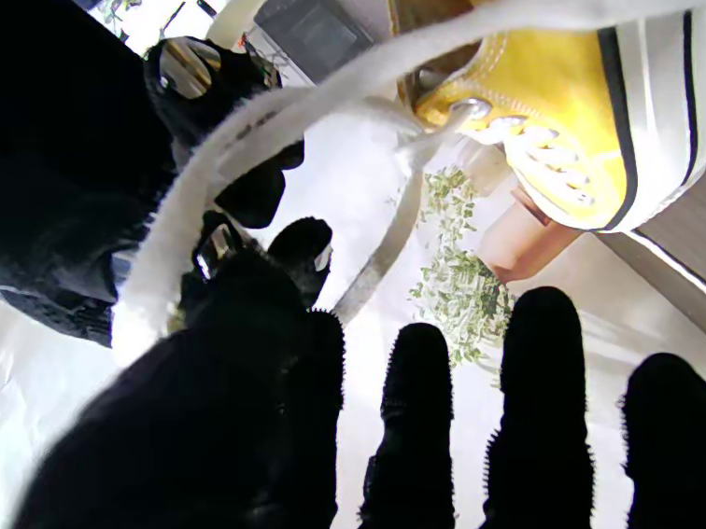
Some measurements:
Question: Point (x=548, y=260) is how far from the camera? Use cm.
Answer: Roughly 50.7 centimeters

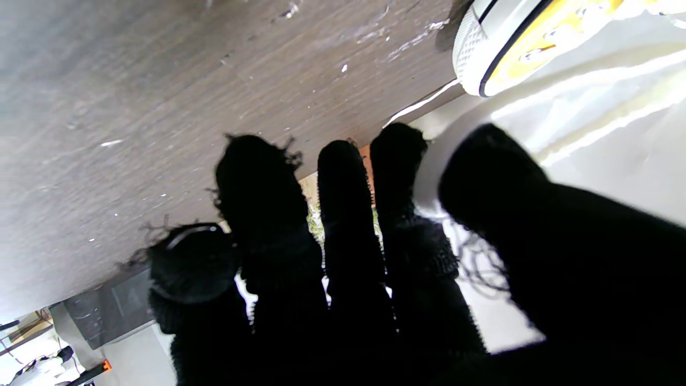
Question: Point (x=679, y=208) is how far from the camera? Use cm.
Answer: Roughly 47.3 centimeters

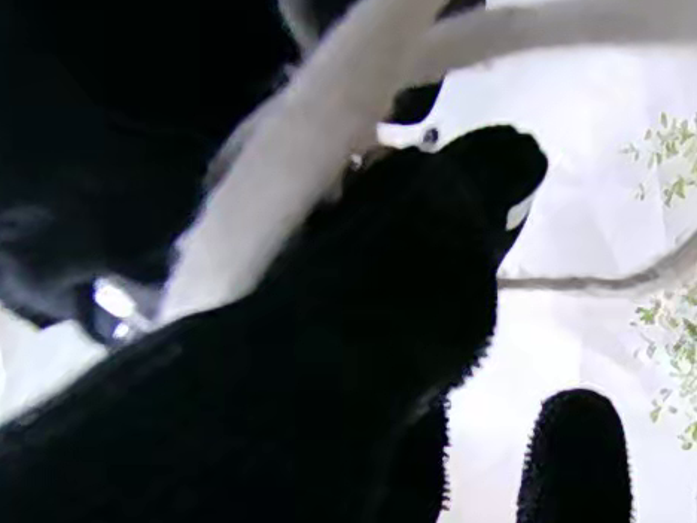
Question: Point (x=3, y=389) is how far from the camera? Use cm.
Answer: Roughly 93.0 centimeters

